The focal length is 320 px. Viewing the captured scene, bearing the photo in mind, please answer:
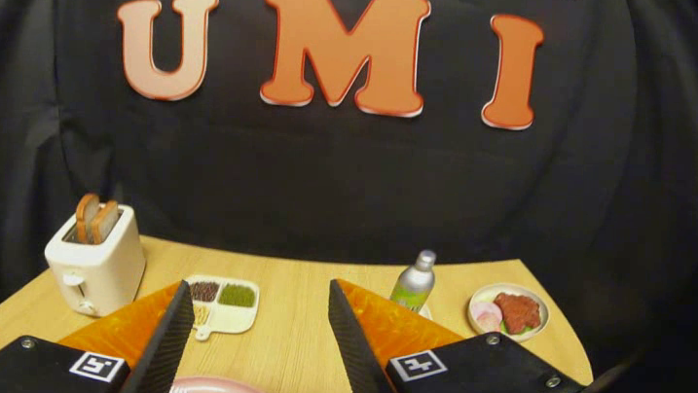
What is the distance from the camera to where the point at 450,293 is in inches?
25.80

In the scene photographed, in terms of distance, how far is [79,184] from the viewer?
716 millimetres

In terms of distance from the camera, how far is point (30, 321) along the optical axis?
1.023 feet

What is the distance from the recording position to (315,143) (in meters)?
0.708

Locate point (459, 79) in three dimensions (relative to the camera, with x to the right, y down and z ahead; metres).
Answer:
(0.260, -0.278, 0.634)

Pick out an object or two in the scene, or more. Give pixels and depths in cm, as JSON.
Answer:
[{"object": "bench", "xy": [294, 355], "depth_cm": 46.4}]

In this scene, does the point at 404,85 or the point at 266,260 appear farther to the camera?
the point at 266,260

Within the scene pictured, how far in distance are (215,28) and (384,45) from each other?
38.1 centimetres

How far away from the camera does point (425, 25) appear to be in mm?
578

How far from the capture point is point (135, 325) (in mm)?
92

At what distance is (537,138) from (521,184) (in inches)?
5.47

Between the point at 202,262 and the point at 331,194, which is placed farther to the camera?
the point at 331,194

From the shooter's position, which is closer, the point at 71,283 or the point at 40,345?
the point at 40,345

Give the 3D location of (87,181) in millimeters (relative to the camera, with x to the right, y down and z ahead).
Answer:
(-788, -26, 736)

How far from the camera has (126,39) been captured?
1.868 feet

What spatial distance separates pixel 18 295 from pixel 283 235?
26.77 inches

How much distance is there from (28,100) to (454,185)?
1.175 meters

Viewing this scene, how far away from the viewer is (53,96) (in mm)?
564
